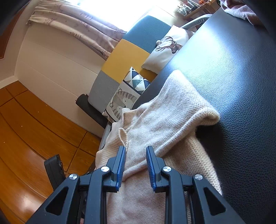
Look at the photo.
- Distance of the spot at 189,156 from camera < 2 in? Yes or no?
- no
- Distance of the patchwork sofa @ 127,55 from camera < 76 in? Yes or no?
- yes
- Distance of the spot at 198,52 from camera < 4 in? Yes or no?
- no
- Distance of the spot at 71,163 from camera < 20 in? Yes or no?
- no
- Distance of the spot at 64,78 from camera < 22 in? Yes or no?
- no
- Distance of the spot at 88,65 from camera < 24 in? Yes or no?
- no
